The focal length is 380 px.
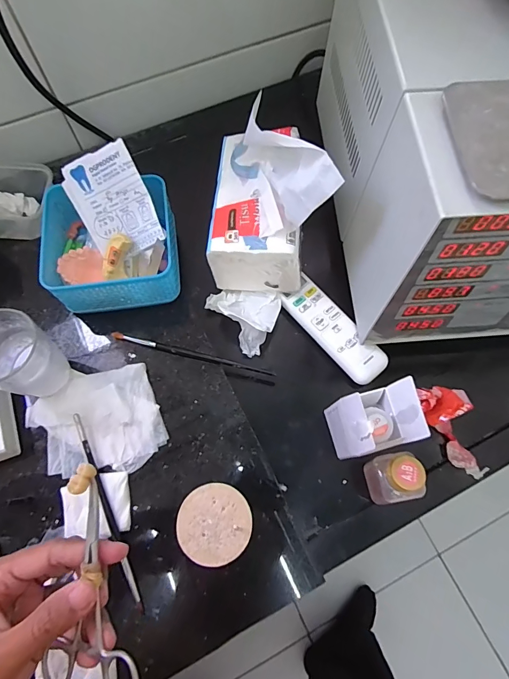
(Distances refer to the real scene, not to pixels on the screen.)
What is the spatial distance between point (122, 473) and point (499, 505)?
48.05 inches

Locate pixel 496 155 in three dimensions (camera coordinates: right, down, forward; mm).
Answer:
(156, -118, 245)

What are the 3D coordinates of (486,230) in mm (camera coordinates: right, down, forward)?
(172, -81, 282)

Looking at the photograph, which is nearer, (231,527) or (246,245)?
(231,527)

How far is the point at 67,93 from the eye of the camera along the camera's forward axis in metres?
0.471

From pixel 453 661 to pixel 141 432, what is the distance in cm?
120.2

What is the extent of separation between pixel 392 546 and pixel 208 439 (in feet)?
2.986

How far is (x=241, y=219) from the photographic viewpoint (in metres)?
0.394

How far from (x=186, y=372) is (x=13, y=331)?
17.0 centimetres

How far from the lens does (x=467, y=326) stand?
0.404 m

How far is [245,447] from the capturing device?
1.258ft

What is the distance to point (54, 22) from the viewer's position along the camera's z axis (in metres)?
0.413

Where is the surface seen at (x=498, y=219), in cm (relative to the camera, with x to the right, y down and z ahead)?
(17.7, -8.7, 27.6)

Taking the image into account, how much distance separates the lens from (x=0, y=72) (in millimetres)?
554

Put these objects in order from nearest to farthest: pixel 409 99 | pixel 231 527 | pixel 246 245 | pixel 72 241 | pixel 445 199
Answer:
pixel 445 199
pixel 409 99
pixel 231 527
pixel 246 245
pixel 72 241

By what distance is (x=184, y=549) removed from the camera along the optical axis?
13.46 inches

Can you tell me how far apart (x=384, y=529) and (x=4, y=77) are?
2.575 feet

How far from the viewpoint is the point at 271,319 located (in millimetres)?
431

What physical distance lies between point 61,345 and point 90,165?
0.191 meters

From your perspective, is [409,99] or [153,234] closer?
[409,99]

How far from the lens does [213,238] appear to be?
39.1 centimetres

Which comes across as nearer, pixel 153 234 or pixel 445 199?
pixel 445 199

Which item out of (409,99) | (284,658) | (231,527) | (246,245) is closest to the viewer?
(409,99)
